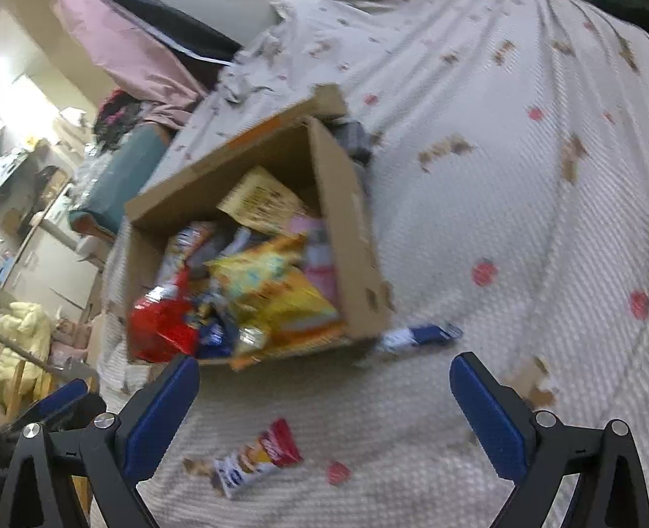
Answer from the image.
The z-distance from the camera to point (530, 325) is 19 cm.
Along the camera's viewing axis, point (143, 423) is 7 cm out.
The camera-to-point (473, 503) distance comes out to 14 cm.
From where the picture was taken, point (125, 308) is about 31 cm away.
